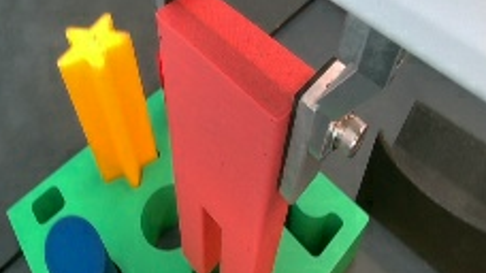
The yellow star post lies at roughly 233 millimeters from the camera.
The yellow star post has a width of 52 millimeters.
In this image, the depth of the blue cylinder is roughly 218 millimeters.
